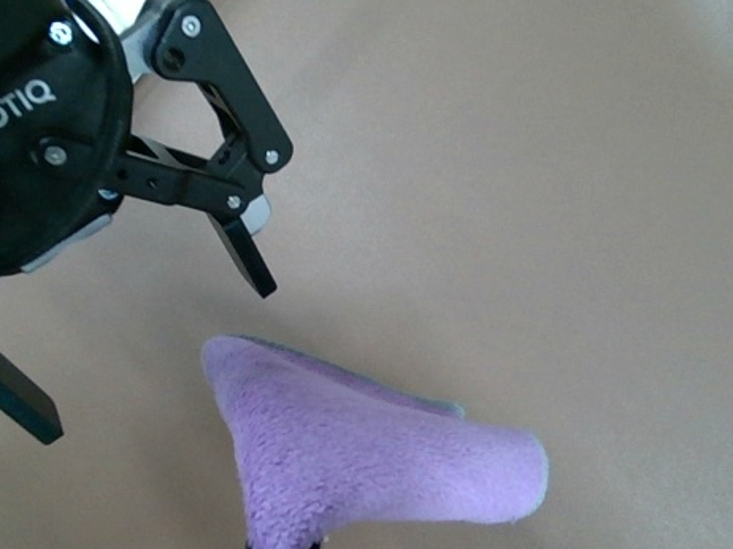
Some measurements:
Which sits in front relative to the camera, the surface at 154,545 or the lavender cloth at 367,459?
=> The lavender cloth at 367,459.
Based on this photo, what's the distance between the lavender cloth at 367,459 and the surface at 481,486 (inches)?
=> 1.4 inches.
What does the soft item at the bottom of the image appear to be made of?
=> It appears to be made of a fuzzy, plush fabric.
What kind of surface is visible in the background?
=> A plain beige-brown surface
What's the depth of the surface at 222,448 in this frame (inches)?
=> 17.1 inches.
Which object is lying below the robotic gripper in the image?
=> A purple cloth is lying below the gripper in the image.
